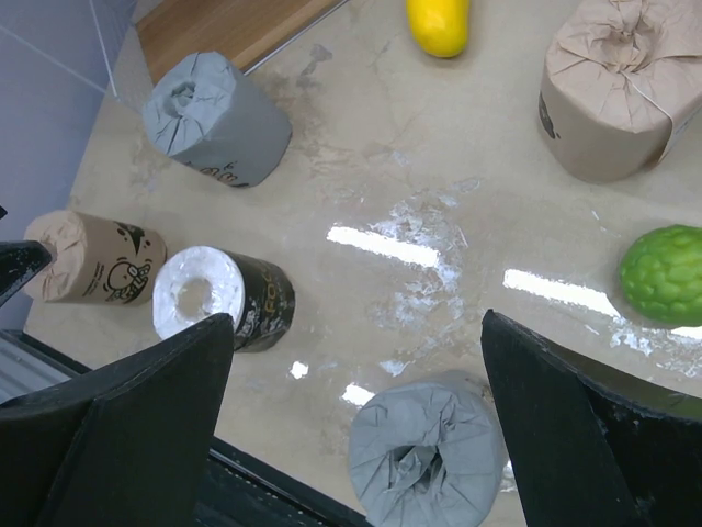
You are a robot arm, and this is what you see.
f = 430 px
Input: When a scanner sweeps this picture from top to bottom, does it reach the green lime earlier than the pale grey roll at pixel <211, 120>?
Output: no
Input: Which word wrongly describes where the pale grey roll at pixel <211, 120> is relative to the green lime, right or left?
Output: right
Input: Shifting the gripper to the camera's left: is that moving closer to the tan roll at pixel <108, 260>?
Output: yes
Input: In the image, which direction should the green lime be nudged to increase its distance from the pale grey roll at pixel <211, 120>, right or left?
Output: right
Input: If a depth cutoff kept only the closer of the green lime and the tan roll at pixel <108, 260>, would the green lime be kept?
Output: yes
